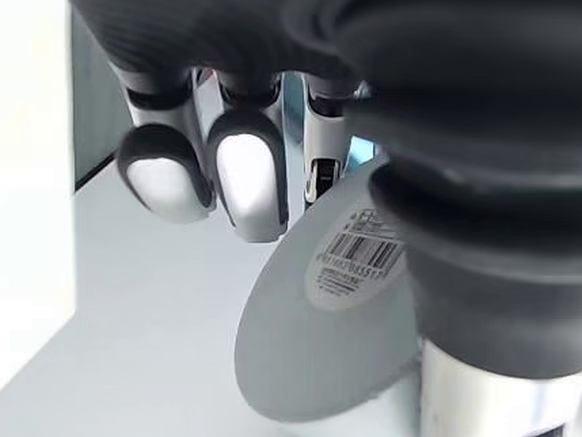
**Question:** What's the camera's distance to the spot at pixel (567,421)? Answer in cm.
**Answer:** Around 6.8 cm.

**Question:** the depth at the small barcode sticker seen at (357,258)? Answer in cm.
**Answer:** Looks like 10.9 cm.

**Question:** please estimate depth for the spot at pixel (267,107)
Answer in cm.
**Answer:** Around 10.5 cm.

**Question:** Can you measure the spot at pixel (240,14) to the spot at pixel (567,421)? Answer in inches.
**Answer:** It comes to 3.7 in.

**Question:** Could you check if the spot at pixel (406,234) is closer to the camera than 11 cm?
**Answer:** Yes

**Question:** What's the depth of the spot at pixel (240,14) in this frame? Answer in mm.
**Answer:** The camera is 74 mm from the spot at pixel (240,14).

